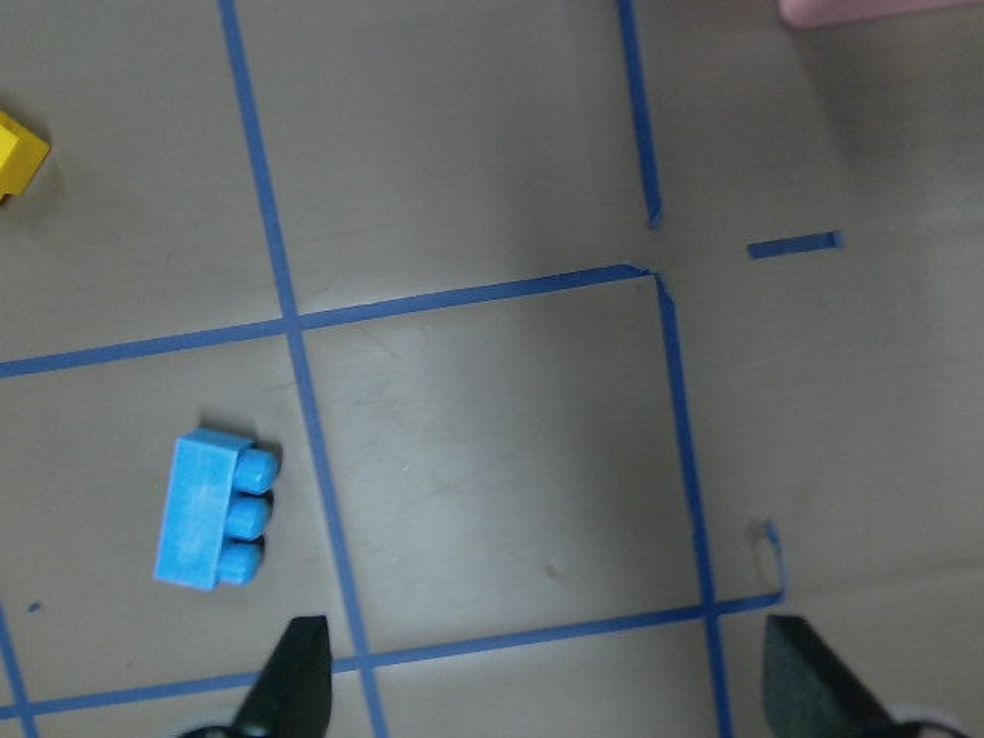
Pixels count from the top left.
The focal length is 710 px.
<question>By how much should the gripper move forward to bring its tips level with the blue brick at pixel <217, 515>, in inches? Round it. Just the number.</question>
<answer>11</answer>
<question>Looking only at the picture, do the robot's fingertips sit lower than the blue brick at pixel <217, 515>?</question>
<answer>yes</answer>
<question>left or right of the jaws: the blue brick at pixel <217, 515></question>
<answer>left</answer>
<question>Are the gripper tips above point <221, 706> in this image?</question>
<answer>yes</answer>
